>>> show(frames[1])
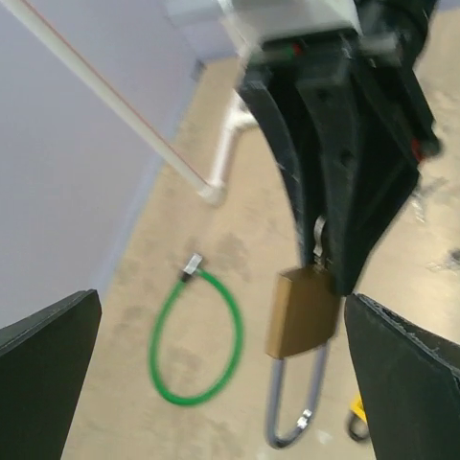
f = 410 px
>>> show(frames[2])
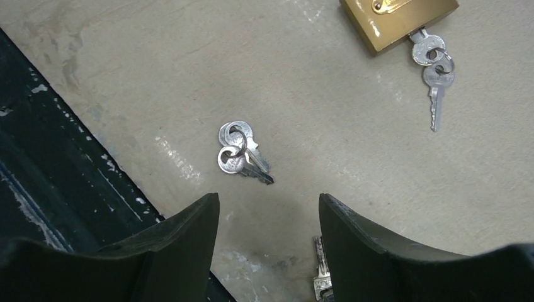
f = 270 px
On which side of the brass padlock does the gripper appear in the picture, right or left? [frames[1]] left
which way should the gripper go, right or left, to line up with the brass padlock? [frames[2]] right
